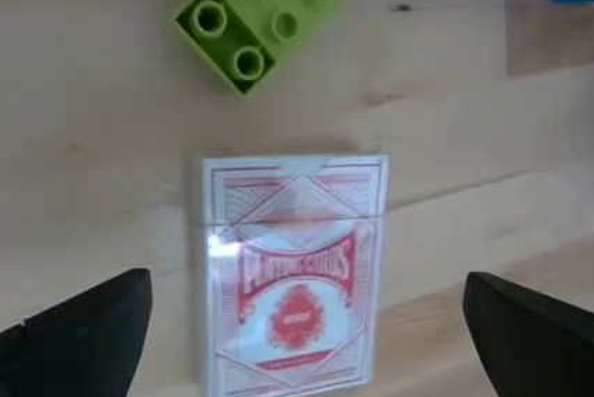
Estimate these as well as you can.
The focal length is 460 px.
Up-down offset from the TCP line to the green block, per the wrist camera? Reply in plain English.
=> Move 6.5 centimetres up.
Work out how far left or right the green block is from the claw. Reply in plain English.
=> About 1.0 centimetres to the left.
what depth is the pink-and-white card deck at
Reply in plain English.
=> About 17.9 centimetres from the camera.
